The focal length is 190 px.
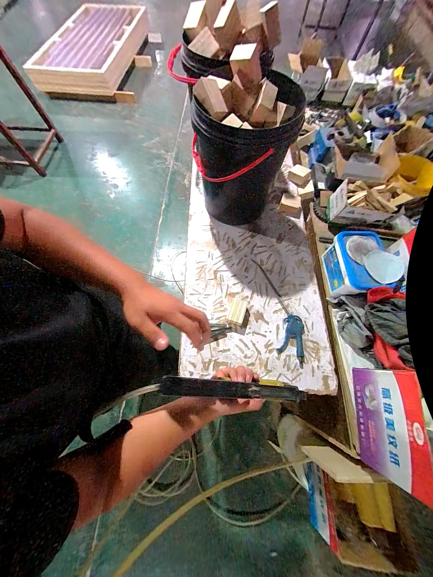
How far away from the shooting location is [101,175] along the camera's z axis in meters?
2.254

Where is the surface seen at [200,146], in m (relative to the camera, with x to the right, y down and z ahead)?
(-0.049, -0.444, 0.594)

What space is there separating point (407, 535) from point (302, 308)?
888mm

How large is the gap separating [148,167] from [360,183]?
7.599 ft

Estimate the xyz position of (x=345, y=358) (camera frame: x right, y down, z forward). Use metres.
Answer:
(0.458, 0.247, 0.673)

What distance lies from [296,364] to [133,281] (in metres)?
0.581

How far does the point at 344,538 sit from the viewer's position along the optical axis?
0.688 metres

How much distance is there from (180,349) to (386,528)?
39.02 inches

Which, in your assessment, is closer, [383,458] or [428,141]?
[383,458]

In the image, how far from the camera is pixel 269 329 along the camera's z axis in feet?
2.243

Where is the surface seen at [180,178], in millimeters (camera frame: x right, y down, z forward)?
(-394, -1214, 2094)

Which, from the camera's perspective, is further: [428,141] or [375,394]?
[428,141]

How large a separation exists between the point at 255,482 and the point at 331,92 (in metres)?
2.543

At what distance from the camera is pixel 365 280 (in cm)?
64.1

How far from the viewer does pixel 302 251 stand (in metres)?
0.805

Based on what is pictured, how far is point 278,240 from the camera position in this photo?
82.6 cm

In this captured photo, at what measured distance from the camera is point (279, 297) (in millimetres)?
729

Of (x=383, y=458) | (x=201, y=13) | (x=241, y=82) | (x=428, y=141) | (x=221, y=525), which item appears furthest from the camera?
(x=221, y=525)

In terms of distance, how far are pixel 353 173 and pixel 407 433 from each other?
95.5 centimetres

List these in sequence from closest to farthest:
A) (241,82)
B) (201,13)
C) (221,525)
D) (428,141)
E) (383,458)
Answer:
1. (383,458)
2. (241,82)
3. (201,13)
4. (428,141)
5. (221,525)

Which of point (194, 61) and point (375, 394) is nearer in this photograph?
point (375, 394)

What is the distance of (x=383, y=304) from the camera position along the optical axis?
601mm

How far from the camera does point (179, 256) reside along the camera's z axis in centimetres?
173.7
